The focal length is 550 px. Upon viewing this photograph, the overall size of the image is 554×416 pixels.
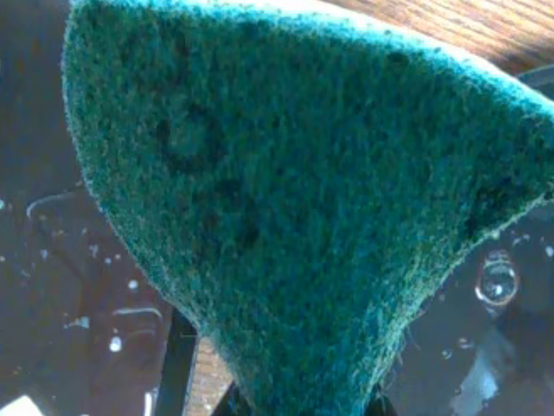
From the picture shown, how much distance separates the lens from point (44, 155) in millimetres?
226

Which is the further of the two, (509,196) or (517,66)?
(517,66)

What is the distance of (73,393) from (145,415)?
0.104 ft

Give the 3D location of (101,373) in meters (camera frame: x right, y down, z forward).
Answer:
(-0.073, 0.069, 0.236)

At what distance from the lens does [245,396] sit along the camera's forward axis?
0.241ft

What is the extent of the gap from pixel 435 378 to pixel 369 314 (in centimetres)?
22.9

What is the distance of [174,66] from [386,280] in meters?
0.034

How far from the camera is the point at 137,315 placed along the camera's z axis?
0.781 feet

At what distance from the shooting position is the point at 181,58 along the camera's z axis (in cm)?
6.0

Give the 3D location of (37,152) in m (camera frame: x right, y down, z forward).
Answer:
(-0.097, -0.023, 0.226)

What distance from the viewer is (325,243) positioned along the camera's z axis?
0.062 meters

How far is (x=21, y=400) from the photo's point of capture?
229mm

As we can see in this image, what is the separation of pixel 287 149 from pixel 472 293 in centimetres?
24.0

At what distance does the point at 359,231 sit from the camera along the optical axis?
0.200 feet

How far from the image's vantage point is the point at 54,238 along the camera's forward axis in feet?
0.750

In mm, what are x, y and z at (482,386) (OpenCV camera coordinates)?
(105, 91, 277)

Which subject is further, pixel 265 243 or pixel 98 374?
pixel 98 374

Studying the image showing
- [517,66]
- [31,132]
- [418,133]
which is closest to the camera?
[418,133]

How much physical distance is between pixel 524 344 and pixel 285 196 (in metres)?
0.266

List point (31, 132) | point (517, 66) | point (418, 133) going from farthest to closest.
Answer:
1. point (517, 66)
2. point (31, 132)
3. point (418, 133)

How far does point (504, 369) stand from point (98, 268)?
8.13 inches

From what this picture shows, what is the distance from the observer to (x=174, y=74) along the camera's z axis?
61 millimetres

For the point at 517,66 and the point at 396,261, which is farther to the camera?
the point at 517,66
